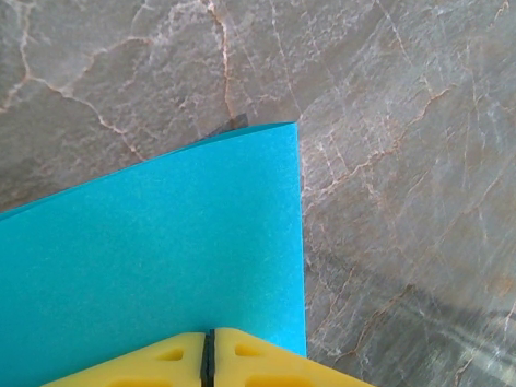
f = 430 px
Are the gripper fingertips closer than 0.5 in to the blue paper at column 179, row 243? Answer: No
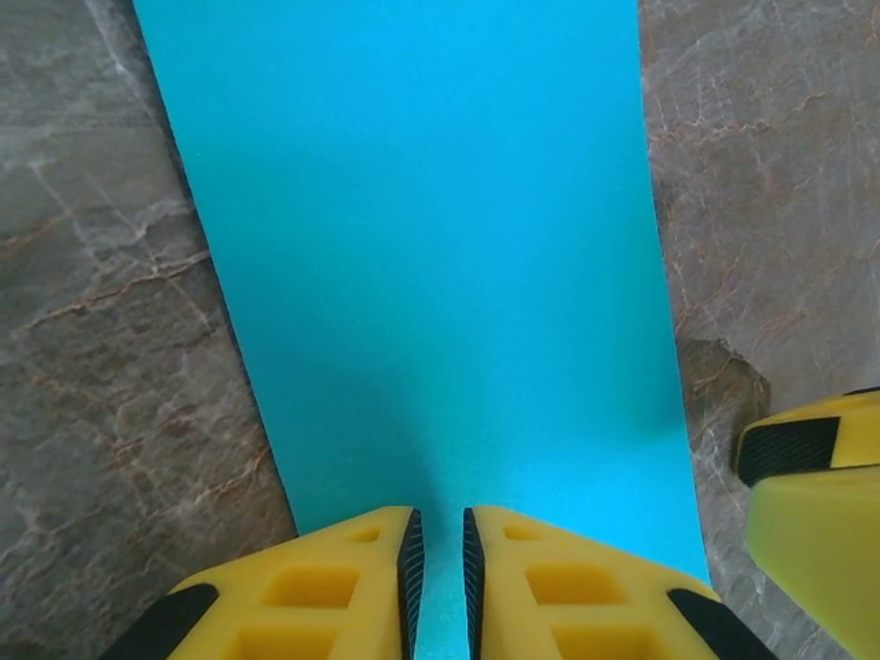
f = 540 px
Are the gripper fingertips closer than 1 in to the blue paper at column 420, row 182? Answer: No
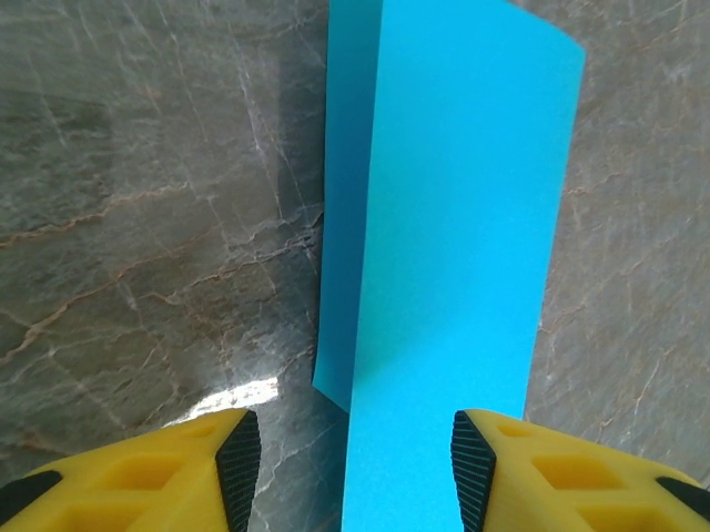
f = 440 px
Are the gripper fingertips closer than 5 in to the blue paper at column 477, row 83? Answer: Yes
